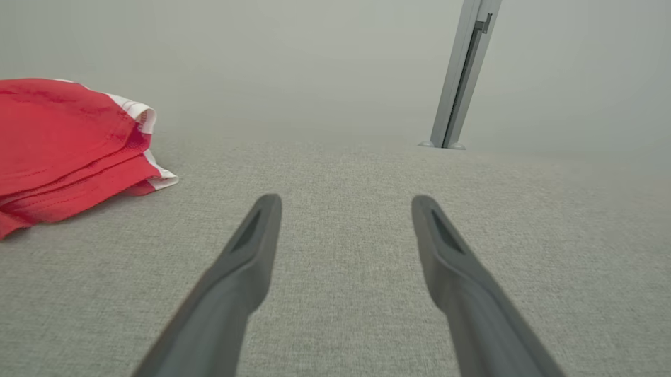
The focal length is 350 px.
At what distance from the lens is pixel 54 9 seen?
25.38 inches

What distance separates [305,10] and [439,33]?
0.817ft

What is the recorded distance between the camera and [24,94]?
0.995 feet

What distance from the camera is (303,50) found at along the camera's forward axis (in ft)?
2.144

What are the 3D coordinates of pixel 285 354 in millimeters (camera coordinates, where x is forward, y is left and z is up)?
(191, 27, -91)

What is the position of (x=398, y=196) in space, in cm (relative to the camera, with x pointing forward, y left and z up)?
(32.0, -5.9, -0.8)

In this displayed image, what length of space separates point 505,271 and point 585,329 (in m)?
0.059

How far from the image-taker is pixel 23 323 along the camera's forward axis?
20.0 centimetres

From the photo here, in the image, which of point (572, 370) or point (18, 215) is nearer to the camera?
point (572, 370)

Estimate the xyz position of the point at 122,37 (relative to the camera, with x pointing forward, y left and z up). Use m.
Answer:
(0.665, 0.404, 0.288)

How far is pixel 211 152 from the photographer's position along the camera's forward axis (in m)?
0.381

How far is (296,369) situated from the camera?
0.185 meters

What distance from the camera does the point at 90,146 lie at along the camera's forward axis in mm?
295

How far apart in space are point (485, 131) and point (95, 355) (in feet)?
2.422

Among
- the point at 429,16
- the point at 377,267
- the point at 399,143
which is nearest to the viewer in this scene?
the point at 377,267

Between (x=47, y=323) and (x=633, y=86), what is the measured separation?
92.9 centimetres

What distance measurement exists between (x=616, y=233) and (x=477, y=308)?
32.3cm

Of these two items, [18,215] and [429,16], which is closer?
[18,215]

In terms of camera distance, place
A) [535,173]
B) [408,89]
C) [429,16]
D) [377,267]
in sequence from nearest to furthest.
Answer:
[377,267]
[535,173]
[429,16]
[408,89]

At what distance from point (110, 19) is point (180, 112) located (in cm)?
20.3

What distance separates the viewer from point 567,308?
0.221m

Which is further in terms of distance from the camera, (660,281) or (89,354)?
(660,281)

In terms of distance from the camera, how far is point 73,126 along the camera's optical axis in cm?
29.8
